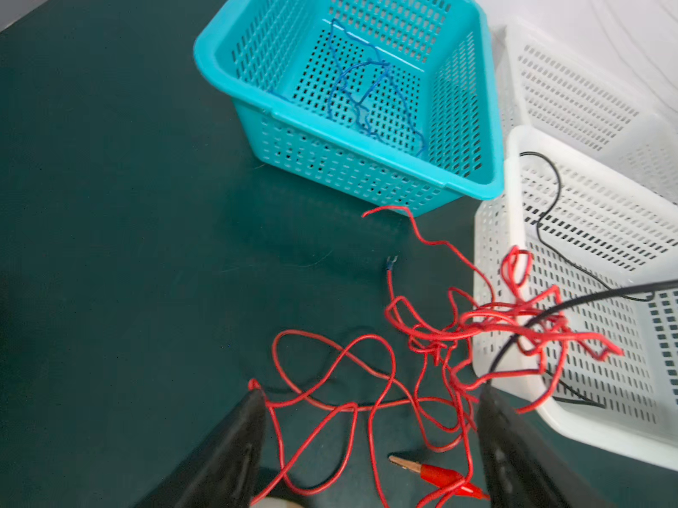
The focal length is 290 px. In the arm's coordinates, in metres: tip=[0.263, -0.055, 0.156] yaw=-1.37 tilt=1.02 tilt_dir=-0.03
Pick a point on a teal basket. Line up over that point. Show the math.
Teal basket: pixel (379, 122)
Where the gripper would land: (297, 415)
Gap right in the picture ≈ 0.071 m
Gap up in the picture ≈ 0.322 m
Picture right, in the arm's axes = (cos(yaw), sin(yaw)) = (cos(-1.37), sin(-1.37)) = (0.199, -0.980)
Picture up, in the arm's axes = (-sin(yaw), cos(yaw)) = (0.980, 0.199)
Move = gap right × picture right + gap up × picture up = 0.071 × (0.199, -0.980) + 0.322 × (0.980, 0.199) = (0.330, -0.006) m
New position = tip + move = (0.263, -0.055) + (0.330, -0.006) = (0.593, -0.061) m
Distance to move = √(0.330² + (-0.006)²) = 0.330 m
Lined up to begin with (within 0.02 m)? 0.330 ≥ 0.02, so no
